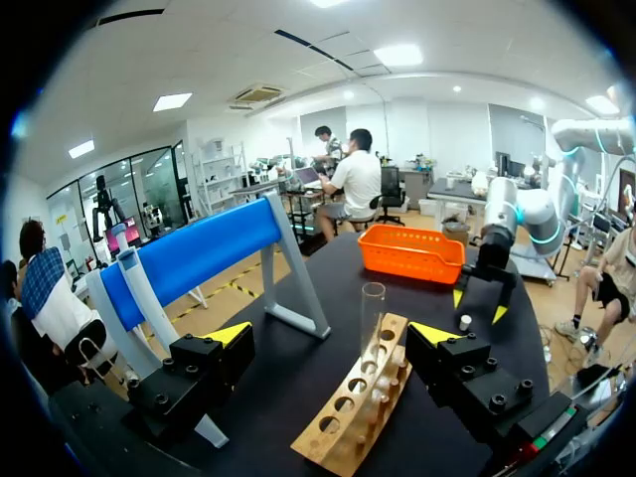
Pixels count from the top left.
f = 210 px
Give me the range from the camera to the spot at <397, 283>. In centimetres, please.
about 51.9 centimetres
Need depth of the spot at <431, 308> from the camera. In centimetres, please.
about 41.7 centimetres
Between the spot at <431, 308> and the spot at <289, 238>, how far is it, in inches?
about 13.4 inches
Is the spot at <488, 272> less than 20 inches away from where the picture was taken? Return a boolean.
true
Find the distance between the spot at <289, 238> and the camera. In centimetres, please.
about 33.0 centimetres
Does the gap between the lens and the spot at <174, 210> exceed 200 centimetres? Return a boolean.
true
